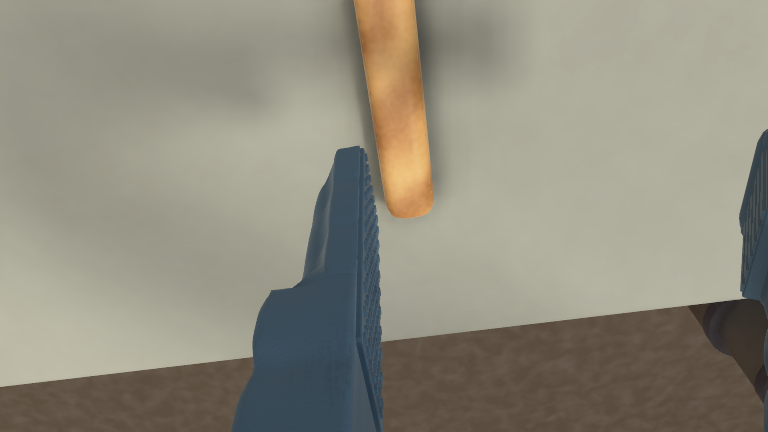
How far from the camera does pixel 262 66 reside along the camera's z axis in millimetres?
273

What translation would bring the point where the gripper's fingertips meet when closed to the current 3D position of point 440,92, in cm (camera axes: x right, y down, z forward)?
(3.2, -5.1, 7.9)

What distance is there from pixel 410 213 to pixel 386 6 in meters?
0.106

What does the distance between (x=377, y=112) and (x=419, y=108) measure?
0.78 inches

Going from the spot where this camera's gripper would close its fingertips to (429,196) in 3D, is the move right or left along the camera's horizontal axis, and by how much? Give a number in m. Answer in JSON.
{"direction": "right", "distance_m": 0.027}

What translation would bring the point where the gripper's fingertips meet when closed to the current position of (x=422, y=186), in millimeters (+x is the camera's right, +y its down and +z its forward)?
(23, -5, 87)

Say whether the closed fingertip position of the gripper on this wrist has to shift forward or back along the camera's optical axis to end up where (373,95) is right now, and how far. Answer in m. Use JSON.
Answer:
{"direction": "forward", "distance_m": 0.062}

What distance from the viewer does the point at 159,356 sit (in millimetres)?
380

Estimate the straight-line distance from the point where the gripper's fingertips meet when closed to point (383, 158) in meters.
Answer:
0.082

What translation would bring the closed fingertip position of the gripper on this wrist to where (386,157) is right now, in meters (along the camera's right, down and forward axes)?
(0.005, -0.019, 0.078)

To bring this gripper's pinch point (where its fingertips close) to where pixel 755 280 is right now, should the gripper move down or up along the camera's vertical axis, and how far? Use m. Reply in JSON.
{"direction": "down", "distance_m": 0.027}

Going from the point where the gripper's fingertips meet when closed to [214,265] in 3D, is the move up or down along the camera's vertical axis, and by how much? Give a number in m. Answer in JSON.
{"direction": "down", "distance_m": 0.039}

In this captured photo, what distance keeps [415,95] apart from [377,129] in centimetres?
2.5

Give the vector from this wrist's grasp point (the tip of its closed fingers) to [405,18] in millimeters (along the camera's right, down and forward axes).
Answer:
(13, -75, 41)

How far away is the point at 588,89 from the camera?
28.4 centimetres

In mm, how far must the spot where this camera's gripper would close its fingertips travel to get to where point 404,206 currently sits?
93

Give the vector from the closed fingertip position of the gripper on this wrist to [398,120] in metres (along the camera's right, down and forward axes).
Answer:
(0.011, -0.035, 0.066)

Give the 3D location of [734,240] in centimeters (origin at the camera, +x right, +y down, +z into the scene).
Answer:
(20.8, 1.5, 33.9)

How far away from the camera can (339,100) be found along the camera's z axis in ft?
0.931

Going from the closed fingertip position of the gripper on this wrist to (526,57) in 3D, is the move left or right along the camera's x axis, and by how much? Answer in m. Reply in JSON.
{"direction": "right", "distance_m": 0.072}
